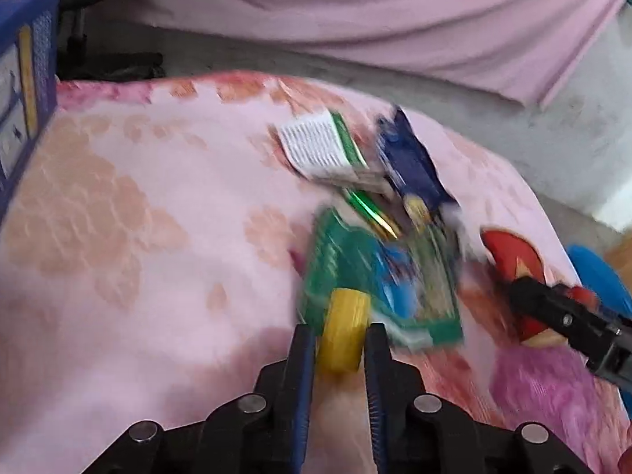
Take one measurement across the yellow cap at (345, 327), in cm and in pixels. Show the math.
Physical span ≈ 3.0 cm
Endpoints: (334, 375), (354, 289)
Span in the image = sqrt((354 - 334)^2 + (375 - 289)^2) = 88 px
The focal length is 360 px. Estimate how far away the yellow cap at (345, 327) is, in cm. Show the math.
Distance = focal length * physical span / span in the image = 360 * 3.0 / 88 = 12.3 cm
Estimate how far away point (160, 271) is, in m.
0.12
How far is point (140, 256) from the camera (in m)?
0.12
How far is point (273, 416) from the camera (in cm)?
7.1
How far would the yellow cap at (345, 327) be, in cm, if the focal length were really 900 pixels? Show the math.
Distance = focal length * physical span / span in the image = 900 * 3.0 / 88 = 30.7 cm
